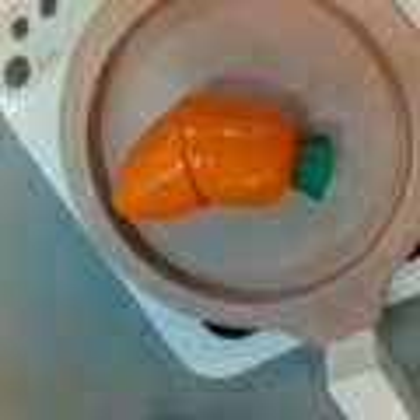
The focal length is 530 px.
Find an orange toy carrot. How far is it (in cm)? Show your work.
Location: (204, 152)
Edges: (123, 165), (327, 138)
Span in pixels = sqrt((327 - 123)^2 + (165 - 138)^2) = 206 px
Actual span: about 6.6 cm
Distance = focal length * actual span / span in pixels = 530 * 6.6 / 206 = 17.0 cm
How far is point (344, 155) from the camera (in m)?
0.185
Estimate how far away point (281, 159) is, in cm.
15.9
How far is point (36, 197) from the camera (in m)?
0.261
